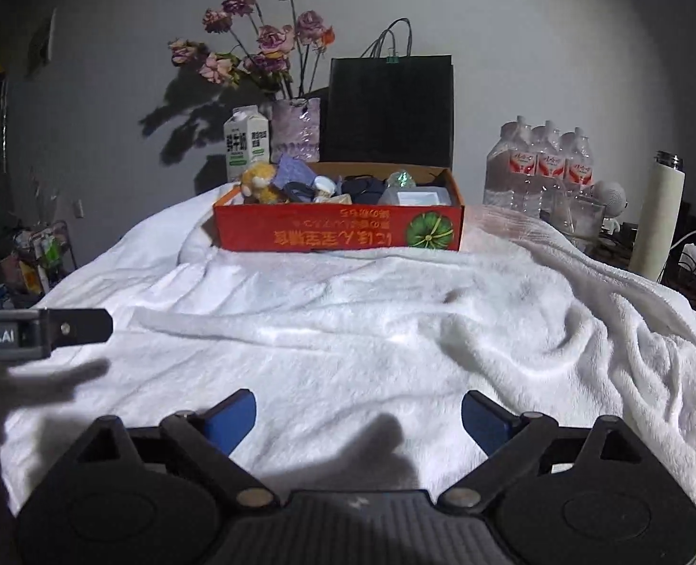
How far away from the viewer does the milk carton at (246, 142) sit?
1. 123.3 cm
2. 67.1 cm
2
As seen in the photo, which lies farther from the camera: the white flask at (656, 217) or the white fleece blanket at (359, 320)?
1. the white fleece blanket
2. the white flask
2
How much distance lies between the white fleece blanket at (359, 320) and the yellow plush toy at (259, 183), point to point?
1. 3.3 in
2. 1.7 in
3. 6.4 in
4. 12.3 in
4
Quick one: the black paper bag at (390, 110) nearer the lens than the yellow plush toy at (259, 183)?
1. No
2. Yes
1
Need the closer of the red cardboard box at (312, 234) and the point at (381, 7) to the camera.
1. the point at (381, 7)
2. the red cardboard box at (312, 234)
2
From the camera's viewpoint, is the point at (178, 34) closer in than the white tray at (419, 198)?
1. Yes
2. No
2
